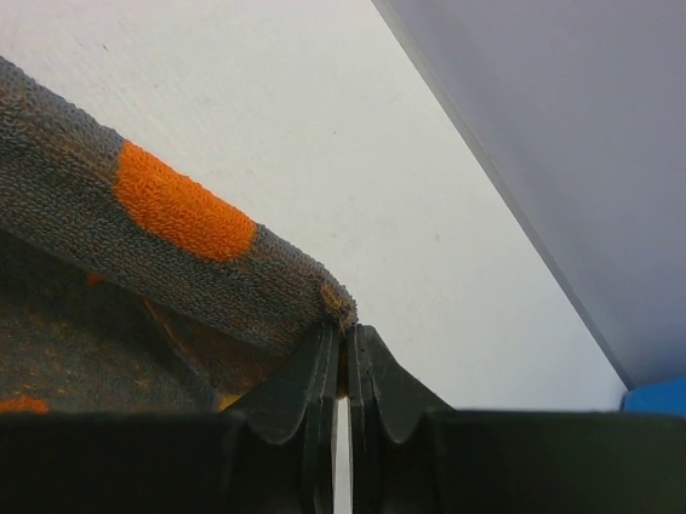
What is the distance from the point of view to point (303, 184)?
10.52 inches

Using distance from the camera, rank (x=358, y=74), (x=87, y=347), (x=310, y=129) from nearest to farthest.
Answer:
(x=87, y=347), (x=310, y=129), (x=358, y=74)

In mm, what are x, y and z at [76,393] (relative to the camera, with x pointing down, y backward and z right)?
(50, -171, -97)

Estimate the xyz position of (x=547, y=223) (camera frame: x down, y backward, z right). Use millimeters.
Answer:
(-29, -416, 179)

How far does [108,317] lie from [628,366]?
0.449 meters

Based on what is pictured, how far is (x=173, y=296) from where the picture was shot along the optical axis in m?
0.137

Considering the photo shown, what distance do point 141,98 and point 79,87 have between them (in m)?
0.026

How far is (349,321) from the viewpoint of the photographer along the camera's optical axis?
138 mm

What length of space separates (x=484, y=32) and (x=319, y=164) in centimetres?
18.6

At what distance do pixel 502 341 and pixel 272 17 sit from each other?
0.261 meters

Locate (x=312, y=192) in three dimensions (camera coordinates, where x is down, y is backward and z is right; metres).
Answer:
(-0.036, -0.269, -0.017)

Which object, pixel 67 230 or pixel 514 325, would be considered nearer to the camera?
pixel 67 230

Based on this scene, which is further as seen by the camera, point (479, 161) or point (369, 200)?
point (479, 161)

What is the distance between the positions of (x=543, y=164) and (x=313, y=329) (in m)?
0.329

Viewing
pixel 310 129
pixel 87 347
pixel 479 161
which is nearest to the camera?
pixel 87 347

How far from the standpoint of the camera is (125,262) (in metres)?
0.130

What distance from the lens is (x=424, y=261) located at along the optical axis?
311mm

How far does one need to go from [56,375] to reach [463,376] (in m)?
0.228

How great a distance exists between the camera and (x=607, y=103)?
340 mm

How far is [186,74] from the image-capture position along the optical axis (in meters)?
0.240

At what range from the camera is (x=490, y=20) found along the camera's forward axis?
353 mm

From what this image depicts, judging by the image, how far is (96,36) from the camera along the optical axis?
21.7 centimetres

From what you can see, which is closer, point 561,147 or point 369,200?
point 369,200
